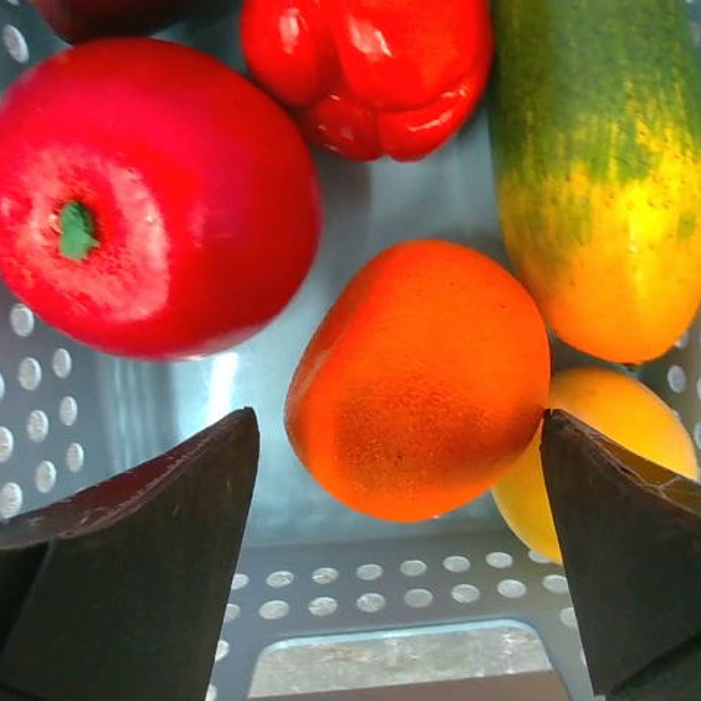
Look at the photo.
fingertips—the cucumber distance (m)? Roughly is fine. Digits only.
0.08
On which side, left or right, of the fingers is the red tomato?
left
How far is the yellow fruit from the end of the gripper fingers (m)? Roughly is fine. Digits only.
0.06
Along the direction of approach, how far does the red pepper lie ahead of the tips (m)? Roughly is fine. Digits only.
0.05
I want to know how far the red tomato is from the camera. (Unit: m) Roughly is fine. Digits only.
0.12
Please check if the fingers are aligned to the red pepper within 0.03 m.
No
